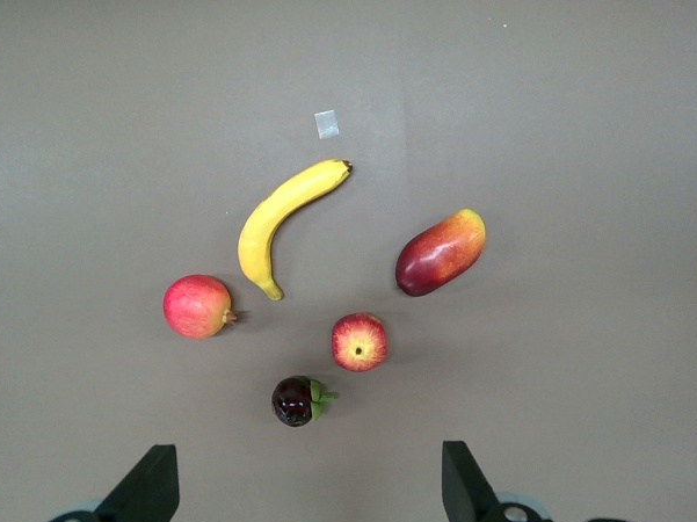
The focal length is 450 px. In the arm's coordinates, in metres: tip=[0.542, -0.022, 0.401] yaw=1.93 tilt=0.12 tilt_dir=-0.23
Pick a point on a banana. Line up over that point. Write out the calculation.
Banana: at (270, 214)
Going straight down, the gripper lands at: (354, 271)
Offset right in the image: about -0.094 m
Offset up in the image: about 0.076 m
Image right, in the arm's axes = (cos(yaw), sin(yaw)) = (cos(1.93), sin(1.93)) = (-0.352, 0.936)
Image up, in the arm's axes = (-sin(yaw), cos(yaw)) = (-0.936, -0.352)
Move = offset right * image right + offset up * image up = -0.094 * (-0.352, 0.936) + 0.076 * (-0.936, -0.352) = (-0.038, -0.115) m
Target = tip + move = (0.542, -0.022) + (-0.038, -0.115) = (0.504, -0.137) m
Length of the move = sqrt((-0.038)^2 + (-0.115)^2) = 0.121 m
Lined up before moving (within 0.02 m)? 0.121 >= 0.02, so no
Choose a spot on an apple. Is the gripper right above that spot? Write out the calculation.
Apple: at (360, 341)
Going straight down, the gripper lands at: (354, 271)
Offset right in the image: about 0.007 m
Offset up in the image: about -0.071 m
Image right, in the arm's axes = (cos(yaw), sin(yaw)) = (cos(1.93), sin(1.93)) = (-0.352, 0.936)
Image up, in the arm's axes = (-sin(yaw), cos(yaw)) = (-0.936, -0.352)
Move = offset right * image right + offset up * image up = 0.007 * (-0.352, 0.936) + (-0.071) * (-0.936, -0.352) = (0.064, 0.032) m
Target = tip + move = (0.542, -0.022) + (0.064, 0.032) = (0.606, 0.010) m
Length of the move = sqrt(0.064^2 + 0.032^2) = 0.072 m
Lined up (within 0.02 m)? 0.072 >= 0.02, so no
